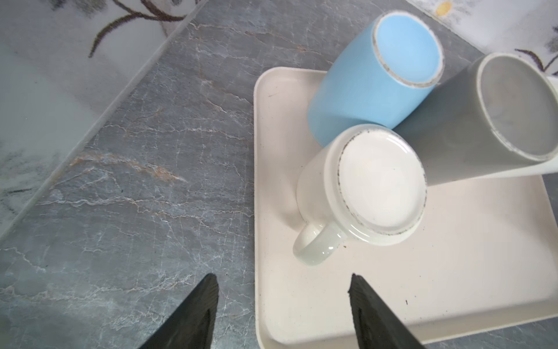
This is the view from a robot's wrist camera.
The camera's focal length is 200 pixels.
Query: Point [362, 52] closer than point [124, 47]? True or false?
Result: True
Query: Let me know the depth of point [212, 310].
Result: Around 0.088 meters
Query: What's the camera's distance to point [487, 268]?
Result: Around 0.229 meters
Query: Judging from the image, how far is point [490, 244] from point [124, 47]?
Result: Around 0.473 meters
